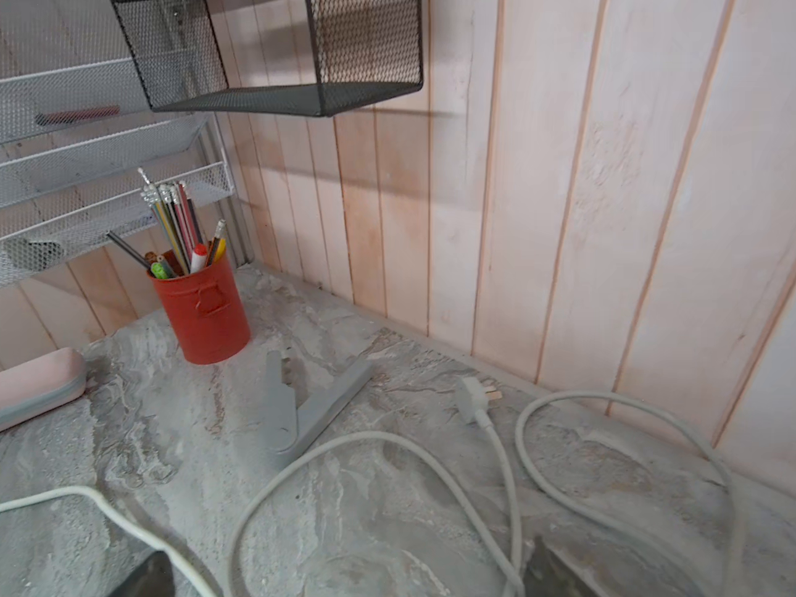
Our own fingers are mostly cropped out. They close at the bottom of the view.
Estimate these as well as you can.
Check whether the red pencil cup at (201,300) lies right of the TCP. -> No
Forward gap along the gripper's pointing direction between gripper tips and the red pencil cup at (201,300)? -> 38.2cm forward.
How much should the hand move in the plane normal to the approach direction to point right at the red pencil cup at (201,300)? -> 17.9cm left / 9.0cm down.
